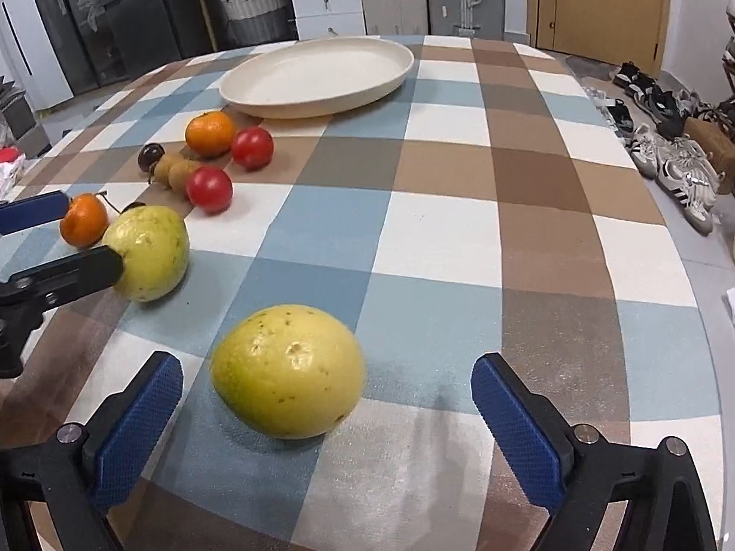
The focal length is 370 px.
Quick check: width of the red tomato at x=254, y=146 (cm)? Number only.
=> 3.1
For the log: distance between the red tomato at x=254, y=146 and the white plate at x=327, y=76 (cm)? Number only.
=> 17.3
